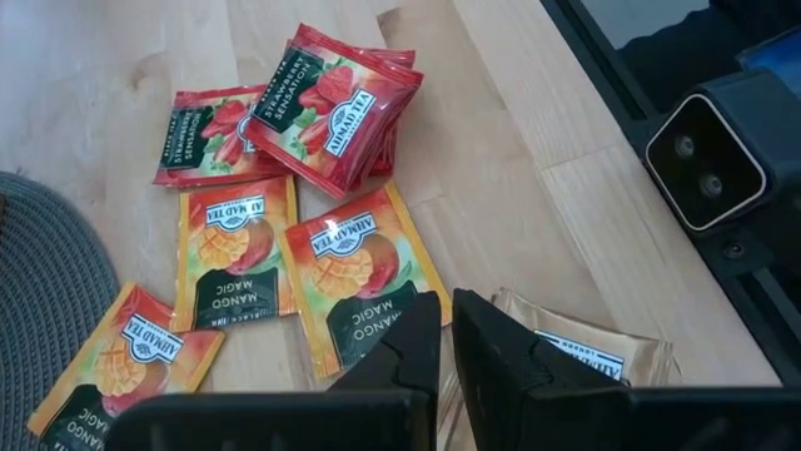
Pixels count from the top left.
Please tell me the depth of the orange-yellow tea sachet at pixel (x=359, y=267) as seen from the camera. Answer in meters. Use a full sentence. The camera is separated from the orange-yellow tea sachet at pixel (x=359, y=267) by 0.184 meters.
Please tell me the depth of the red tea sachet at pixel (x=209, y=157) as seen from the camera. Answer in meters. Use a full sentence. The camera is separated from the red tea sachet at pixel (x=209, y=157) by 0.226 meters.
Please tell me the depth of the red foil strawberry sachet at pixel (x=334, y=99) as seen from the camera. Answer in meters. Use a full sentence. The camera is separated from the red foil strawberry sachet at pixel (x=334, y=99) by 0.190 meters.
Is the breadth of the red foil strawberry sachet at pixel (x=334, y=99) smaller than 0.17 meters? yes
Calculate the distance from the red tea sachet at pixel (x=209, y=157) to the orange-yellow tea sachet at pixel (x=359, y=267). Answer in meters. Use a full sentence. In the real scene, the red tea sachet at pixel (x=209, y=157) and the orange-yellow tea sachet at pixel (x=359, y=267) are separated by 0.114 meters, point to point.
